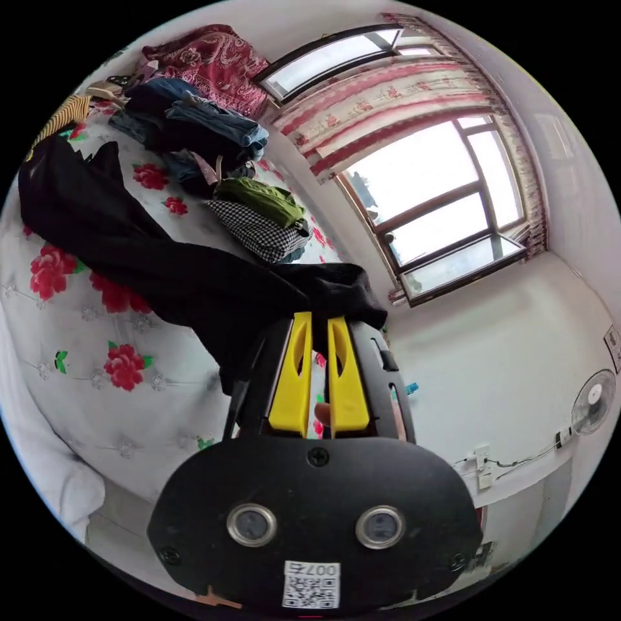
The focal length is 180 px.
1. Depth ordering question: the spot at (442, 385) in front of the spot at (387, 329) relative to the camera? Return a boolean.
True
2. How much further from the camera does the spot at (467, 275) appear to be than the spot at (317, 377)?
57 centimetres.
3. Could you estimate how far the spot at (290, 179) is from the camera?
135 centimetres.
